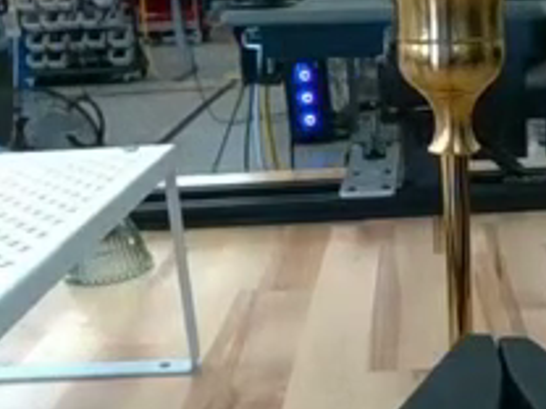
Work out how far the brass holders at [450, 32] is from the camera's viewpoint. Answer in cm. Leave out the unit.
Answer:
18.1
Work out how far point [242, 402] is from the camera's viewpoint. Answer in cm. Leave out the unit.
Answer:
50.6
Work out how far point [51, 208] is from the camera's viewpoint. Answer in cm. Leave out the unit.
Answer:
41.4
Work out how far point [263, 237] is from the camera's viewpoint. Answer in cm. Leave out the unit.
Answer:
76.0
